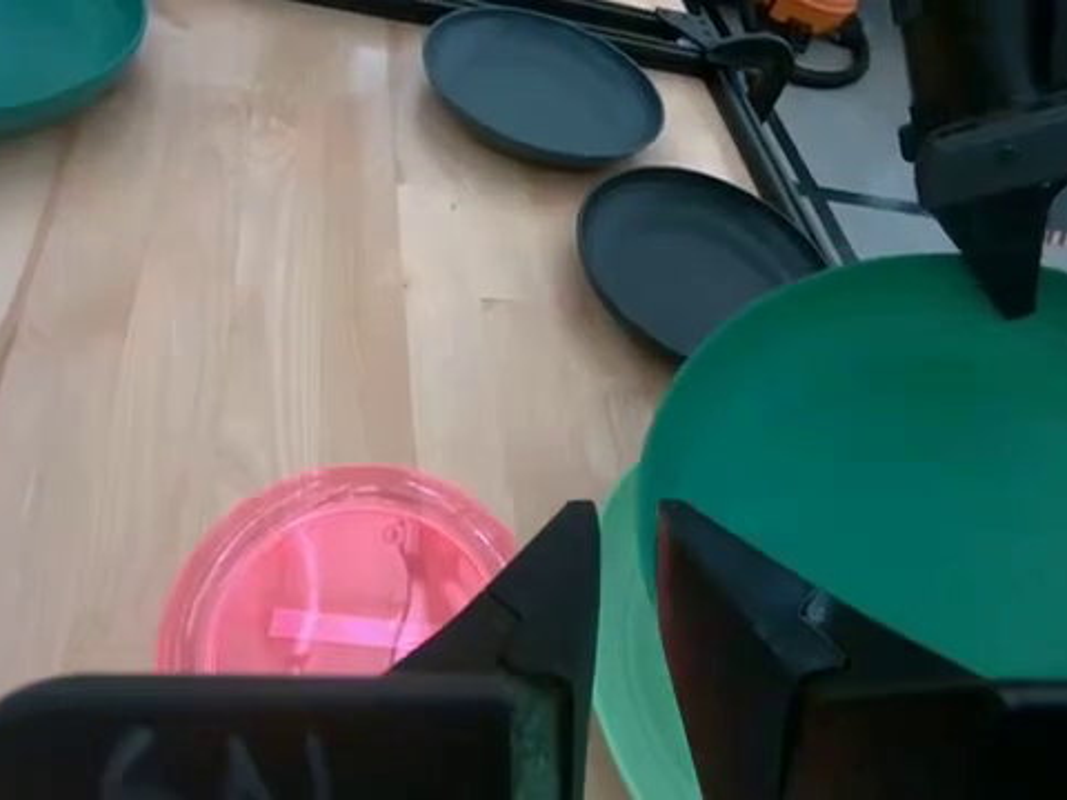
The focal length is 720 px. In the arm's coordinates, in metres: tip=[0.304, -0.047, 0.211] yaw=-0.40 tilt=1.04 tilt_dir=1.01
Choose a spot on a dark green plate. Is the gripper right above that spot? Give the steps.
Dark green plate: at (990, 470)
Where the gripper would land: (431, 788)
Gap right in the image: about 0.237 m
Gap up in the image: about 0.128 m
Image right, in the arm's axes = (cos(yaw), sin(yaw)) = (cos(-0.40), sin(-0.40)) = (0.921, -0.389)
Image up, in the arm's axes = (-sin(yaw), cos(yaw)) = (0.389, 0.921)
Move = gap right * image right + gap up * image up = 0.237 * (0.921, -0.389) + 0.128 * (0.389, 0.921) = (0.268, 0.026) m
Goal = tip + move = (0.304, -0.047) + (0.268, 0.026) = (0.572, -0.021) m
Distance to move = sqrt(0.268^2 + 0.026^2) = 0.269 m
Lined up (within 0.02 m)? 0.269 >= 0.02, so no
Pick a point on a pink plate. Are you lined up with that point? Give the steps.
Pink plate: at (343, 563)
Where the gripper would land: (431, 788)
Gap right in the image: about -0.047 m
Gap up in the image: about 0.086 m
Image right, in the arm's axes = (cos(yaw), sin(yaw)) = (cos(-0.40), sin(-0.40)) = (0.921, -0.389)
Image up, in the arm's axes = (-sin(yaw), cos(yaw)) = (0.389, 0.921)
Move = gap right * image right + gap up * image up = -0.047 * (0.921, -0.389) + 0.086 * (0.389, 0.921) = (-0.010, 0.097) m
Goal = tip + move = (0.304, -0.047) + (-0.010, 0.097) = (0.294, 0.050) m
Distance to move = sqrt((-0.010)^2 + 0.097^2) = 0.098 m
Lined up (within 0.02 m)? 0.098 >= 0.02, so no
